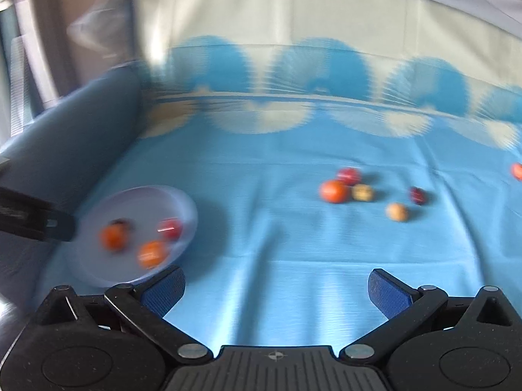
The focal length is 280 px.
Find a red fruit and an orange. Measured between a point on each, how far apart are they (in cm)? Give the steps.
Red fruit: pixel (349, 177), depth ≈ 45.3 cm
Orange: pixel (332, 190), depth ≈ 42.7 cm
Gap in the image plane ≈ 4.2 cm
Depth gap = 45.3 - 42.7 = 2.6 cm
Straight-line distance = sqrt(gap in the image plane^2 + depth gap^2) = sqrt(4.2^2 + 2.6^2) = 4.9 cm
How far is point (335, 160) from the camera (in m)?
0.520
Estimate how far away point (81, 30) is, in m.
0.551
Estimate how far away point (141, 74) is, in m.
0.651
